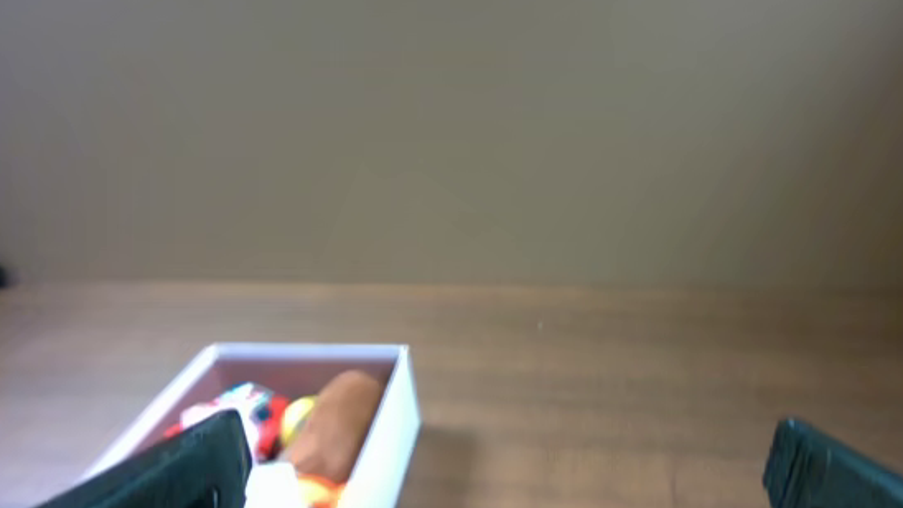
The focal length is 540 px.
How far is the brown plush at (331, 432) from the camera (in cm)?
42.1
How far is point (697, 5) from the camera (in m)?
0.562
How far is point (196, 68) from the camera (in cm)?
65.4
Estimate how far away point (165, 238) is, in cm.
77.6
